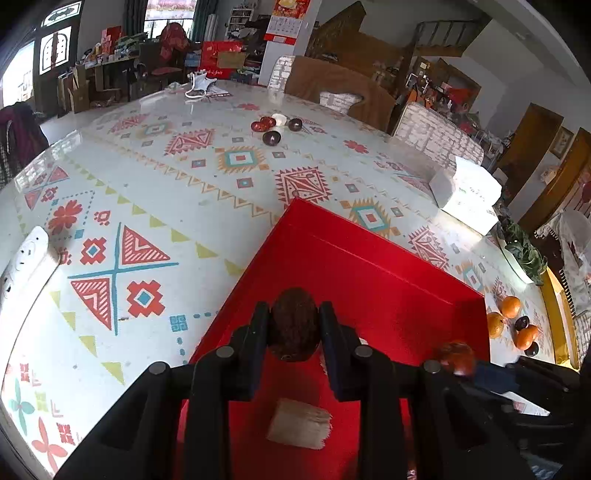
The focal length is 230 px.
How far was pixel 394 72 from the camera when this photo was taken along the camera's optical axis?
2408 millimetres

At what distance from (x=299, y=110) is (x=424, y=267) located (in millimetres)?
462

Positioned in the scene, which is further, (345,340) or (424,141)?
(424,141)

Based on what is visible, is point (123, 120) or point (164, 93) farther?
point (164, 93)

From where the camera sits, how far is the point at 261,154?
292 mm

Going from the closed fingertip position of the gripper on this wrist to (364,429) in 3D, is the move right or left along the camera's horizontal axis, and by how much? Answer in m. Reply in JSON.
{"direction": "right", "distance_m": 0.019}

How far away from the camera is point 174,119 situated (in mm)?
322

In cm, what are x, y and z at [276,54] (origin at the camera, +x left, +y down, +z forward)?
(18.3, -201.3, 170.6)

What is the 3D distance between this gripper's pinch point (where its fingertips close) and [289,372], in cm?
4.6

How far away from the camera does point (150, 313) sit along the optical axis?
0.440 feet

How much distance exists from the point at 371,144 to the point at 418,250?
29.6 centimetres

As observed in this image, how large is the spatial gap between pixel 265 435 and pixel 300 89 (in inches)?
35.21

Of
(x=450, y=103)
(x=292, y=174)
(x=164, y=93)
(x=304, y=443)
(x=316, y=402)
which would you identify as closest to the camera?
(x=304, y=443)

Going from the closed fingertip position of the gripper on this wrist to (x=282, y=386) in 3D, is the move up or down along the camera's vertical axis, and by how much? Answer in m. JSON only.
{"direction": "down", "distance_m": 0.053}

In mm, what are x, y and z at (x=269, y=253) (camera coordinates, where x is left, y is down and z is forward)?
(21, 3, 184)

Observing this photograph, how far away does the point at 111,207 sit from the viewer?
177 millimetres

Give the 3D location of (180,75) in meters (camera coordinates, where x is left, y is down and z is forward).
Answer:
(1.498, -2.289, 2.052)

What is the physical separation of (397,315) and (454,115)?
304.4 cm

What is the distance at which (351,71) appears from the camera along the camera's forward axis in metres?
0.601

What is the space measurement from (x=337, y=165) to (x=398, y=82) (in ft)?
9.103

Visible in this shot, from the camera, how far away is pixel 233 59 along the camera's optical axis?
1.720 metres

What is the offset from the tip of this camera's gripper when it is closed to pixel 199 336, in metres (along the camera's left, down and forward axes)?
(0.064, 0.024, 0.005)

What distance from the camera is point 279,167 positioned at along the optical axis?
0.923ft

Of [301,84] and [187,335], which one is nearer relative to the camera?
[187,335]

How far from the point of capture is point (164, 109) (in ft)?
1.145

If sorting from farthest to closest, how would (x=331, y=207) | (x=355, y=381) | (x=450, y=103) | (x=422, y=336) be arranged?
(x=450, y=103) > (x=331, y=207) > (x=422, y=336) > (x=355, y=381)
